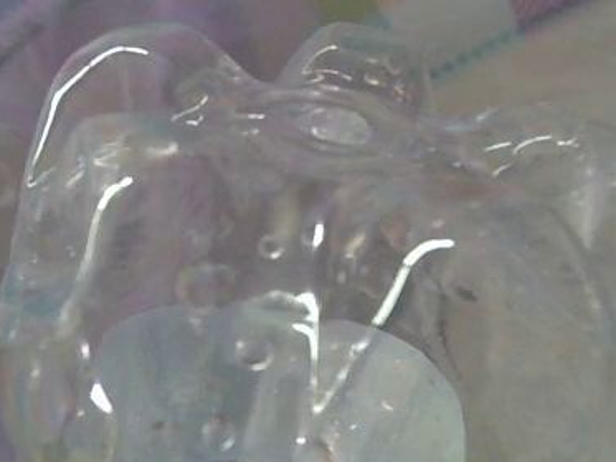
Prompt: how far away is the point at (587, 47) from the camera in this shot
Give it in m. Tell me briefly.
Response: The point at (587, 47) is at a depth of 0.52 meters.

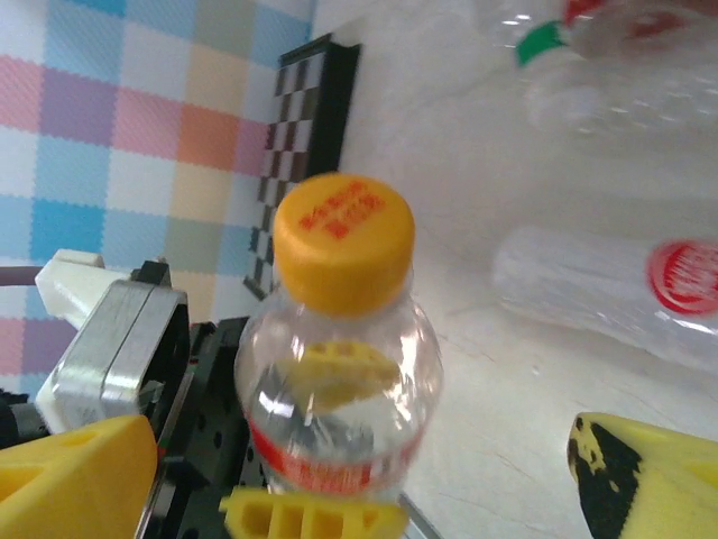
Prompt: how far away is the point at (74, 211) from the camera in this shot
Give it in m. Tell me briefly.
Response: The point at (74, 211) is at a depth of 0.62 meters.

